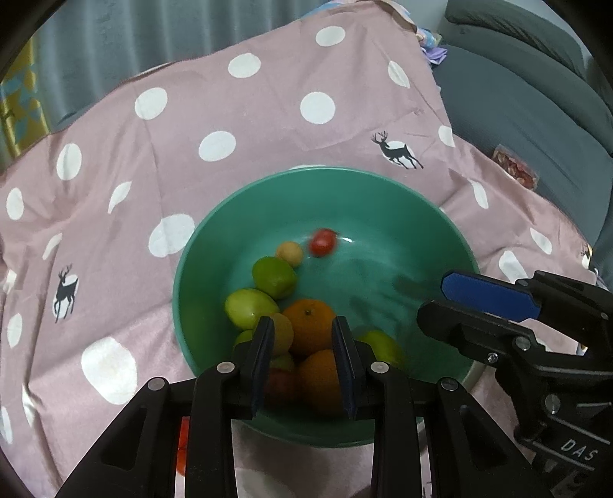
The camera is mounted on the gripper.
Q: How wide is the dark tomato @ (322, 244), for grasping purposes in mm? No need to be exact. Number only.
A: 23
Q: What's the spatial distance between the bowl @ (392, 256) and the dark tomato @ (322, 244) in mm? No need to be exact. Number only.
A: 71
